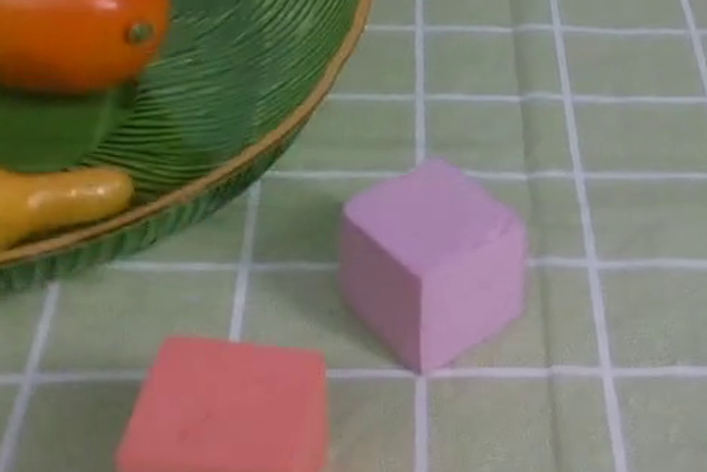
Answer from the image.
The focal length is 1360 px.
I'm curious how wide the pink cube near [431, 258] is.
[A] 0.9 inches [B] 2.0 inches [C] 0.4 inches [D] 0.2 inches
B
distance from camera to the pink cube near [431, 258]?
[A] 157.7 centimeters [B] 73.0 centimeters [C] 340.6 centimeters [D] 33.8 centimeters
D
